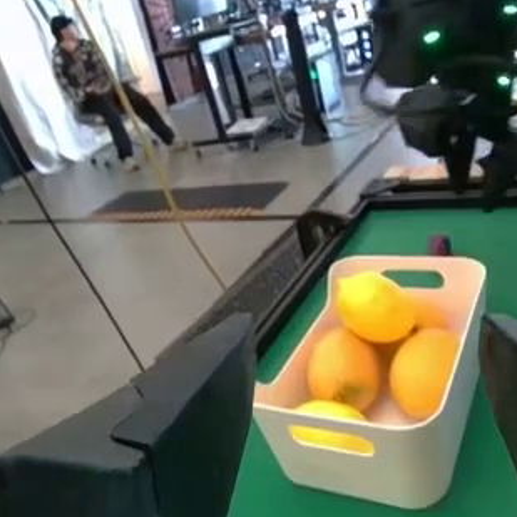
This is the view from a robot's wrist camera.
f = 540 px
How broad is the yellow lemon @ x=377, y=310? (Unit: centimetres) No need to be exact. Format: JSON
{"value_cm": 6}
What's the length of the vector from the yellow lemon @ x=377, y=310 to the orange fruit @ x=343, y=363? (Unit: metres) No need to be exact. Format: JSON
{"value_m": 0.05}
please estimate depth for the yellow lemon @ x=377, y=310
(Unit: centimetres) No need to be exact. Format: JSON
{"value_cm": 41}
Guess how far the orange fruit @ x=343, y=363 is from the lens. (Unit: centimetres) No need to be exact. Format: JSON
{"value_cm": 41}
